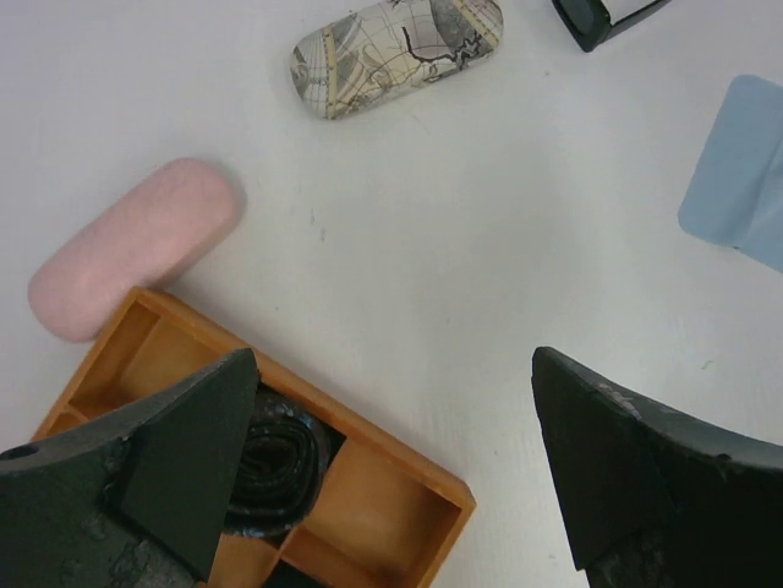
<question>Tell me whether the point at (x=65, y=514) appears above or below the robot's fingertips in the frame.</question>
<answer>below</answer>
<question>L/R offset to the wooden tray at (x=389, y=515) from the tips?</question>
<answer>4 mm to the left</answer>
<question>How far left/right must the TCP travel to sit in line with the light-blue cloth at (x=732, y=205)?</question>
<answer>254 mm to the right</answer>
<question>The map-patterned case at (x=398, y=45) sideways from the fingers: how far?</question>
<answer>4 mm to the right</answer>
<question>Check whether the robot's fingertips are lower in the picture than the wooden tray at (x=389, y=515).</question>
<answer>no</answer>
